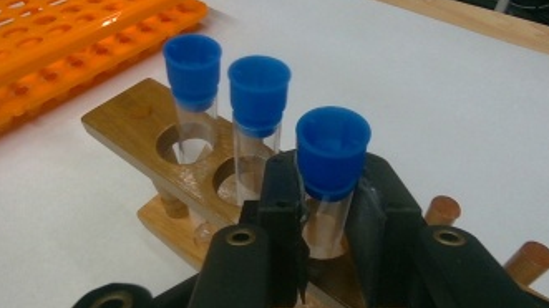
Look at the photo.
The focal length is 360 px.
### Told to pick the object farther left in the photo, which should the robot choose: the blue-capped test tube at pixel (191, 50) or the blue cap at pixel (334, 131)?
the blue-capped test tube

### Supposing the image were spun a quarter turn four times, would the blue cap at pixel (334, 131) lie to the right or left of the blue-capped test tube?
right

